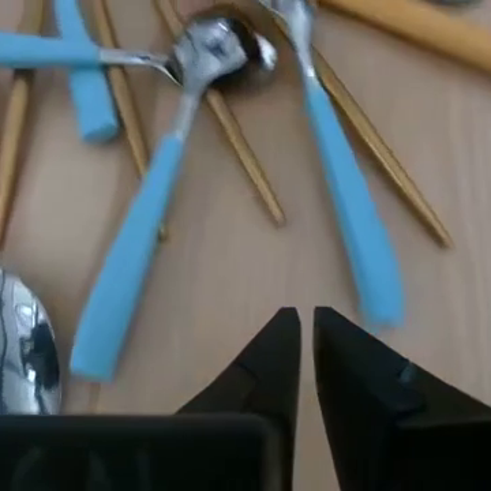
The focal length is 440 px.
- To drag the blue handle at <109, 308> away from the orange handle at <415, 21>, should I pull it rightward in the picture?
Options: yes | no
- no
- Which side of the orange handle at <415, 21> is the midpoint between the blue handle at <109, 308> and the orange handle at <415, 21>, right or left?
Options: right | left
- left
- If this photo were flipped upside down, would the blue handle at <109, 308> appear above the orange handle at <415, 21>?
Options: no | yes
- yes
